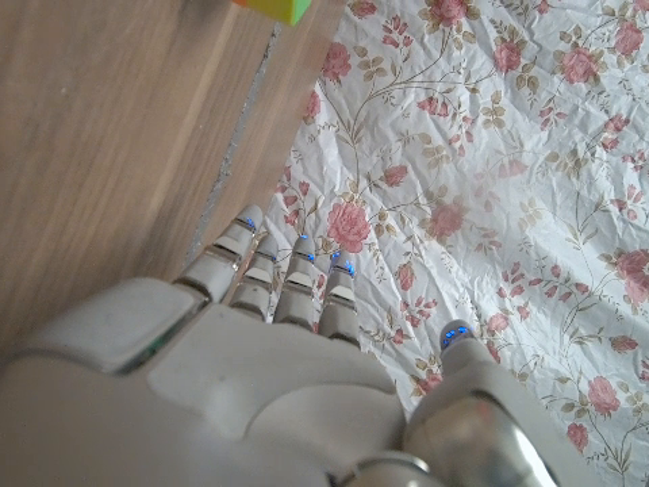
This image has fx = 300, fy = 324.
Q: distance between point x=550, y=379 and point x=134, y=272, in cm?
Straight line: 66.5 cm.
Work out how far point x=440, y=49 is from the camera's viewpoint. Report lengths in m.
Point x=440, y=49 sits about 0.533 m away.
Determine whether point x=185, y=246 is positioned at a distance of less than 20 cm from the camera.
nope
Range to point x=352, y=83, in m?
Roughly 0.537 m.
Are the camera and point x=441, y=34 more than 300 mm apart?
yep
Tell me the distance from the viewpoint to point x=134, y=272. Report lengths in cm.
Point x=134, y=272 sits about 18.3 cm away.
